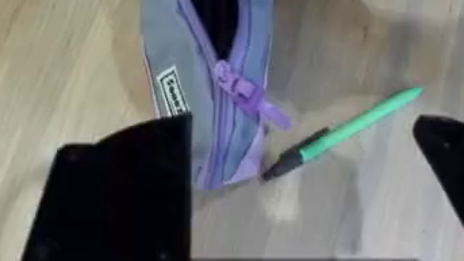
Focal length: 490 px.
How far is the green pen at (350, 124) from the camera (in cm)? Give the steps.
Physical span ≈ 14.1 cm
Edges: (262, 176), (415, 87)
Span in the image = √((415 - 262)² + (176 - 87)²) = 177 px
Depth = focal length × physical span / span in the image = 490 × 14.1 / 177 = 39.0 cm
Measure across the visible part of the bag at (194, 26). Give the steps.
Physical span ≈ 9.1 cm
Edges: (143, 32), (272, 17)
Span in the image = √((272 - 143)² + (32 - 17)²) = 130 px
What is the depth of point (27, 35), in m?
0.39
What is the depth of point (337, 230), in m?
0.36
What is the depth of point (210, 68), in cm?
30.2
